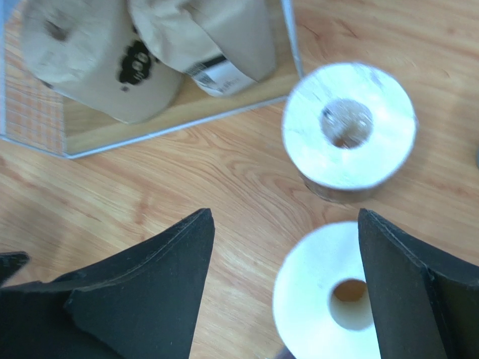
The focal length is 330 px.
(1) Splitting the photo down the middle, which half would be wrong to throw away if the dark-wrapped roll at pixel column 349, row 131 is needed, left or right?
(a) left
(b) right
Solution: b
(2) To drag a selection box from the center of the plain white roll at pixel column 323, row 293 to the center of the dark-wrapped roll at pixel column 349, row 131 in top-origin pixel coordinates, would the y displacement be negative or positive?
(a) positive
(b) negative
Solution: b
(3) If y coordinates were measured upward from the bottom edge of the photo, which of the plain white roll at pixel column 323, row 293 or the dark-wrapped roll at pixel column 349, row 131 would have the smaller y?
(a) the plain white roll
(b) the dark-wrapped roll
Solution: a
